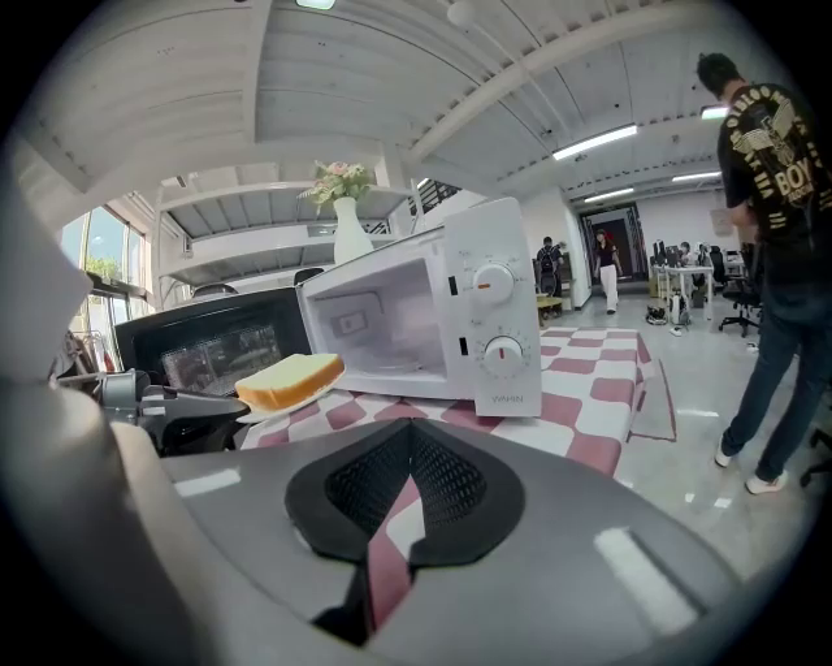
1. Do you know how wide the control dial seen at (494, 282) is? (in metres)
0.039 metres
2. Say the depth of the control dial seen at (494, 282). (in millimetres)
172 millimetres
